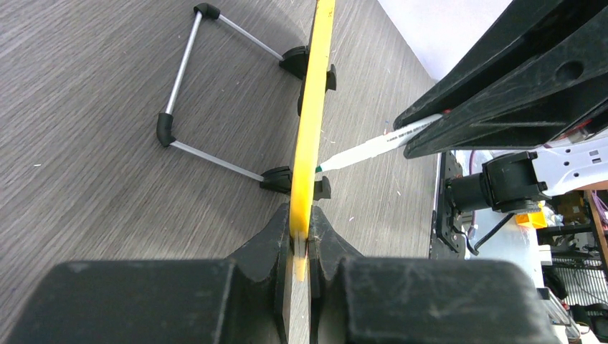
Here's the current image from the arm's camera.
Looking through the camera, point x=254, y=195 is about 28.3cm away.
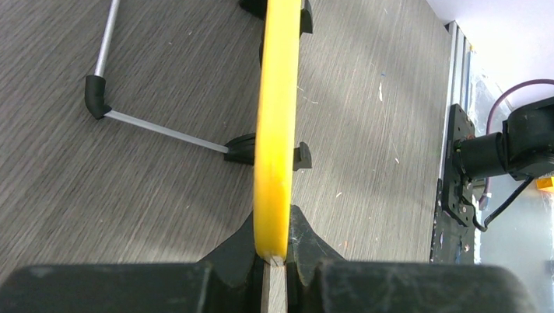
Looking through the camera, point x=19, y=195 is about 17.5cm away.
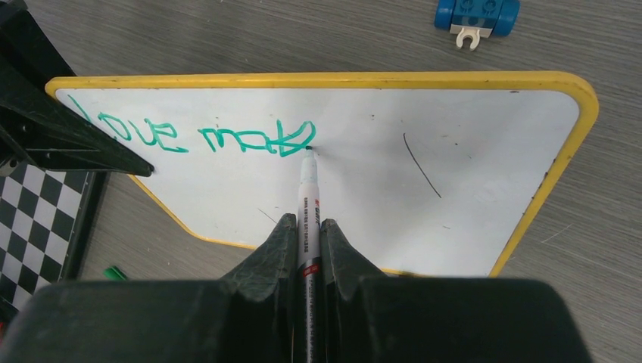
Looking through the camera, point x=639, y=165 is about 25.6cm away.
